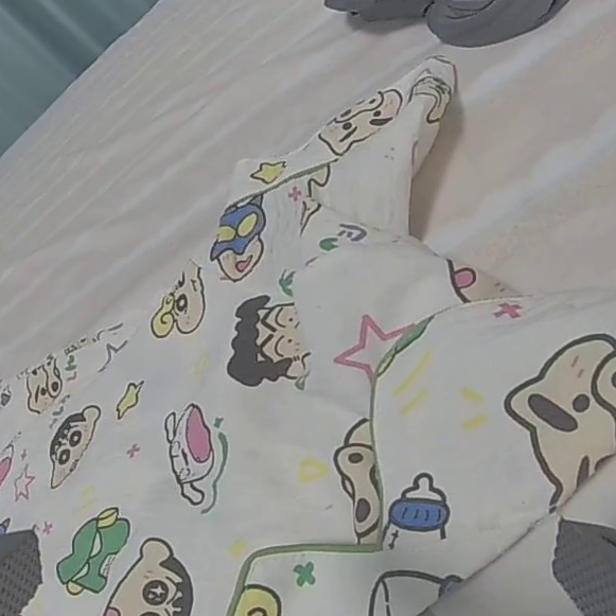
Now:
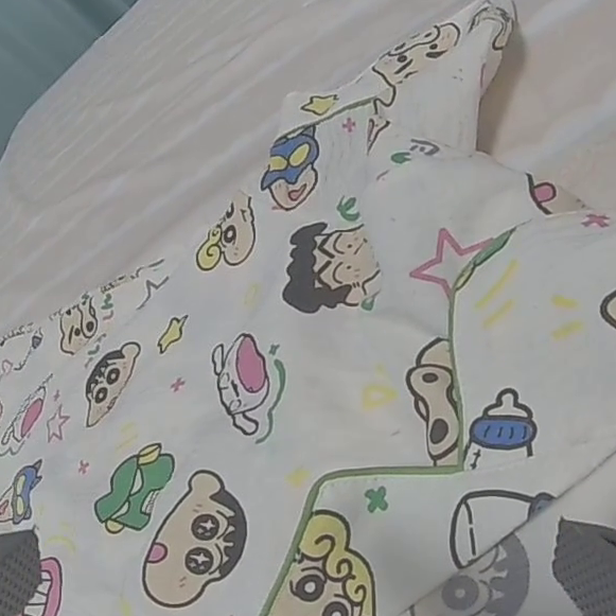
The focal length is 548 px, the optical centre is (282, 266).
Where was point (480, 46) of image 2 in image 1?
[414, 122]
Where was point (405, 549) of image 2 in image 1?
out of view
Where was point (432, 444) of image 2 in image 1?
[357, 522]
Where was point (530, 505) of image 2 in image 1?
[441, 586]
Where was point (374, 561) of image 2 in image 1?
out of view
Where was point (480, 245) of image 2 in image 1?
[401, 331]
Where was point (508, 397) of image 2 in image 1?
[424, 480]
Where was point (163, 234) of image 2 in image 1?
[124, 297]
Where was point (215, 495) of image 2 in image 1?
[165, 562]
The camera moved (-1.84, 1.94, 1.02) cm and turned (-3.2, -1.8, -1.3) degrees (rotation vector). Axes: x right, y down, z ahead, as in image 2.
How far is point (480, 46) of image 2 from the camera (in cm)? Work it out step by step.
Same point in image 1: (414, 122)
Lens distortion: too large to triangulate
Estimated depth ≈ 21.5 cm
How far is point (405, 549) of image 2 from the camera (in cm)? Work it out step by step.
Same point in image 1: out of view, so can't triangulate
Estimated depth ≈ 14.6 cm
